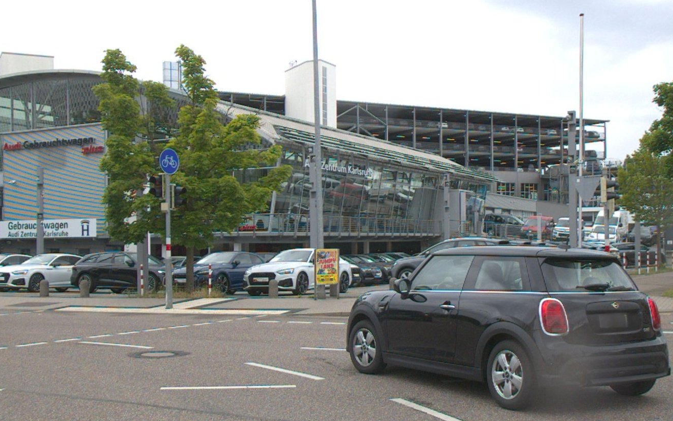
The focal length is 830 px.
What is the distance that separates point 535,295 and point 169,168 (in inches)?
559

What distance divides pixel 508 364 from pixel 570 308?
81 cm

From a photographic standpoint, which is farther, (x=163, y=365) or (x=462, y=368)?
(x=163, y=365)

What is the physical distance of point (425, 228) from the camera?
64247mm

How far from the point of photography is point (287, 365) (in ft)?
33.5

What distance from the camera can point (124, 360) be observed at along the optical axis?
10.7 metres

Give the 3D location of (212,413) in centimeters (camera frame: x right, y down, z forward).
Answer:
(-108, 168, 713)

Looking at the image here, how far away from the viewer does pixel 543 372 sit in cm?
700

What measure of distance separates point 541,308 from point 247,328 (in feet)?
29.0

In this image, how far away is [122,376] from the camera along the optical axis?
366 inches

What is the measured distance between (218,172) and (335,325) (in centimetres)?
924

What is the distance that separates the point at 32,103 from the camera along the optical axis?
51933mm

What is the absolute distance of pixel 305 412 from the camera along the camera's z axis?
724cm

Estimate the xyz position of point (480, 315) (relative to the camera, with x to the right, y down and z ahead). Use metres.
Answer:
(1.38, 0.96, 7.93)

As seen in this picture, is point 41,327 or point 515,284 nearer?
point 515,284

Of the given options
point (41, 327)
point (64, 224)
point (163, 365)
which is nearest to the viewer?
point (163, 365)

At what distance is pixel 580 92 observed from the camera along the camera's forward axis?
28.0m

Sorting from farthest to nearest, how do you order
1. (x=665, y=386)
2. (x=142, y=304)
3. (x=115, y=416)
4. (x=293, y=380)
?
(x=142, y=304) > (x=293, y=380) > (x=665, y=386) > (x=115, y=416)

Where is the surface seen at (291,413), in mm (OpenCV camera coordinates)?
(-392, 1693, 7203)

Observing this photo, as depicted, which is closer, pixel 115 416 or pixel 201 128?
pixel 115 416

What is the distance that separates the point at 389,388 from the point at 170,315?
1092 cm

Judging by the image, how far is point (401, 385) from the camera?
8635 millimetres

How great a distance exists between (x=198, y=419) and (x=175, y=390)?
1441 mm
